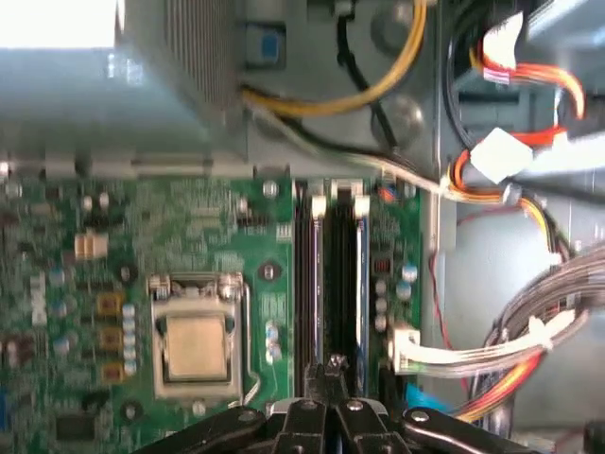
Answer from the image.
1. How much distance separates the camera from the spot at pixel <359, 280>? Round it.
approx. 18 centimeters
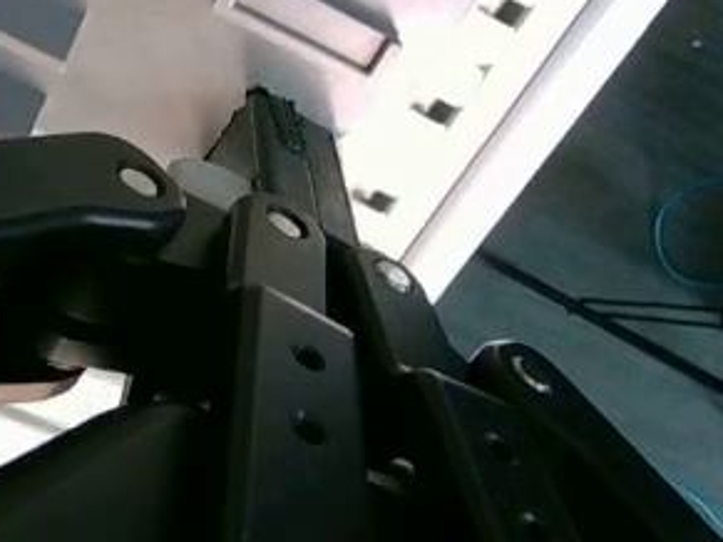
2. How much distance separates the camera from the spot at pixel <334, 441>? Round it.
approx. 9 centimeters
